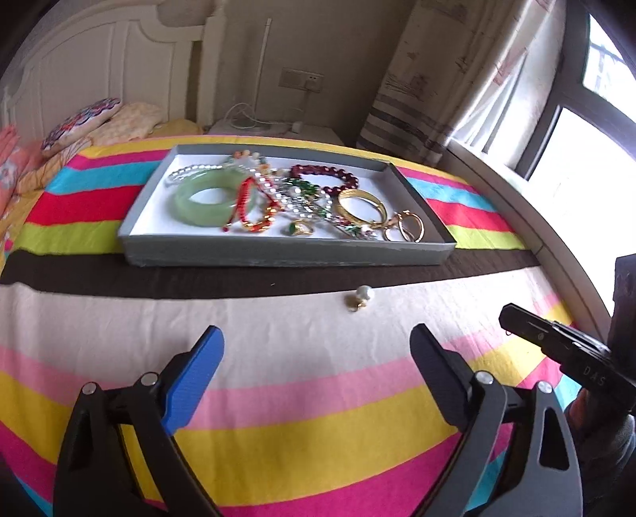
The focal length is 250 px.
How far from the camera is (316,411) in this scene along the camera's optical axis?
12.0cm

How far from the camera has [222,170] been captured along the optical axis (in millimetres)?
227

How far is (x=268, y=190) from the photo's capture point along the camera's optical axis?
0.705 feet

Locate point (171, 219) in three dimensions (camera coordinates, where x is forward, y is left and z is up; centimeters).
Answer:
(19.0, 13.0, 3.8)

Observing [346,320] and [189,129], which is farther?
[189,129]

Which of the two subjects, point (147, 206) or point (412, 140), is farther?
point (412, 140)

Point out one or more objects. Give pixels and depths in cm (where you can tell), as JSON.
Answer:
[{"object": "blown-out window", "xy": [588, 167]}, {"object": "grey tray", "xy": [278, 255], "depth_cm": 17.3}]

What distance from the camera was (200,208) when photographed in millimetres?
182

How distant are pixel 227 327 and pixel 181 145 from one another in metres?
0.23

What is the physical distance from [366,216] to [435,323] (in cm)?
13.4

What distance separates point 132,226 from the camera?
0.486 ft

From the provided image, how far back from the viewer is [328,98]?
0.89 meters

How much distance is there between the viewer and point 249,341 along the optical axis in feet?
0.46

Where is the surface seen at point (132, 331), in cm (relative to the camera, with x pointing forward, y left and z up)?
(12.1, 11.9, -4.5)

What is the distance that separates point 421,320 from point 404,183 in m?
0.19

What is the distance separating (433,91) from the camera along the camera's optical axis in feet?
1.97

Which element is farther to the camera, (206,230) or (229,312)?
(206,230)

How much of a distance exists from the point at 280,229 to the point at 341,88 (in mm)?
984
